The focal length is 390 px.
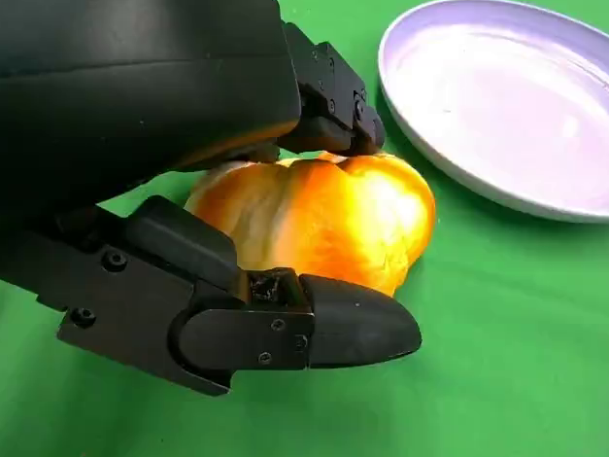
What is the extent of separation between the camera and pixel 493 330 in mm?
163

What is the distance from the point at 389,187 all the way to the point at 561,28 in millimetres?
227

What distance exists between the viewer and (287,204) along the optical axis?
0.427 ft

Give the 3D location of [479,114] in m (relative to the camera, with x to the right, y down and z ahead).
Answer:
(0.106, -0.069, 0.229)

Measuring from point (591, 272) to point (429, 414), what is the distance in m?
0.111

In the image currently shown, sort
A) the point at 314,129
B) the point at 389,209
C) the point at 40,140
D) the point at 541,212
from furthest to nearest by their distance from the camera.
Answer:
1. the point at 541,212
2. the point at 389,209
3. the point at 314,129
4. the point at 40,140

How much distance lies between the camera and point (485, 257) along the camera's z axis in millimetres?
181

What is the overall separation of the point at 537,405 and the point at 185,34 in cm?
17.4

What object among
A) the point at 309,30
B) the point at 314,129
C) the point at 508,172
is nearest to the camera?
the point at 314,129

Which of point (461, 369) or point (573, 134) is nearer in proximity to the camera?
point (461, 369)

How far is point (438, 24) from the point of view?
26.5 cm

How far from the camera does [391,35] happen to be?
0.235 meters

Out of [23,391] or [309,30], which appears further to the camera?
[309,30]

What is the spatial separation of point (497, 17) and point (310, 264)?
10.03 inches

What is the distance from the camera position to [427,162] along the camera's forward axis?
209mm

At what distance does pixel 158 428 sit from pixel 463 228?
0.520ft

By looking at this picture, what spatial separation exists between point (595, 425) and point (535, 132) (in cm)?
15.8

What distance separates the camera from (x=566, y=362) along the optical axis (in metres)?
0.159

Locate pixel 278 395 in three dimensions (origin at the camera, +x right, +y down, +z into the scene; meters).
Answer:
(-0.010, 0.063, 0.142)

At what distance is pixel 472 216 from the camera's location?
0.193m

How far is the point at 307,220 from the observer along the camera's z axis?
12.8 centimetres

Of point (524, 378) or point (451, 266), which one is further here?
point (451, 266)

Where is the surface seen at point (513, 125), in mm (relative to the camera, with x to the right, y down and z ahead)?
(125, -62, 227)
